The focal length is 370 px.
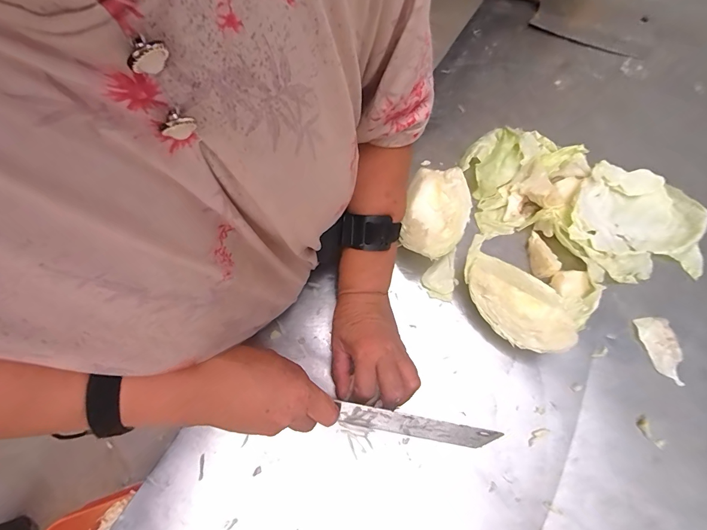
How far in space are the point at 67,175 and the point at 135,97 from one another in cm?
4.0

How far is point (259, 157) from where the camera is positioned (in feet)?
0.61

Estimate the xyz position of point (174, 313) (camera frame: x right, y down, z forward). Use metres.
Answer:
(-0.103, 0.028, 0.211)

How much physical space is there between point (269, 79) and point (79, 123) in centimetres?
7.7

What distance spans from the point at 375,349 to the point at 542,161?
354mm

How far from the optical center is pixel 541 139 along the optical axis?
0.53m

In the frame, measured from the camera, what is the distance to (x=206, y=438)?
15.33 inches

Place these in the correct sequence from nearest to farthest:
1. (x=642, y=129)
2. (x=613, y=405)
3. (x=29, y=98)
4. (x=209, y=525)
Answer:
(x=29, y=98) < (x=209, y=525) < (x=613, y=405) < (x=642, y=129)

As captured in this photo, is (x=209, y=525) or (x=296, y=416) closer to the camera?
(x=296, y=416)

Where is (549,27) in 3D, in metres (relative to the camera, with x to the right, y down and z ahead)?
(0.321, -0.390, 0.601)

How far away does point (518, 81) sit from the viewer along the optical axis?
22.54 inches

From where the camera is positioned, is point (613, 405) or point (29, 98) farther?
point (613, 405)

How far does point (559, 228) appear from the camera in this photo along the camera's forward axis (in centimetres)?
45.1

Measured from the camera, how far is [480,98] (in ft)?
1.88

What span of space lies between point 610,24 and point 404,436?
742mm

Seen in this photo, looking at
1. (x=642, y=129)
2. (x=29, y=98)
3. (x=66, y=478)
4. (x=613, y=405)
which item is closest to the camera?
(x=29, y=98)

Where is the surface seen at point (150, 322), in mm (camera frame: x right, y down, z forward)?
(-114, 32, 206)

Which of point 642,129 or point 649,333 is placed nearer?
point 649,333

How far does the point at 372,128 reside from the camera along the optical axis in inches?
12.23

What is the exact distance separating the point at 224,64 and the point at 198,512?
0.41 meters

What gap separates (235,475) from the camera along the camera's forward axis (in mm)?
378

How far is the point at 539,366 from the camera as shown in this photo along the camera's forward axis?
16.46 inches

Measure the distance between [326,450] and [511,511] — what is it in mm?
196
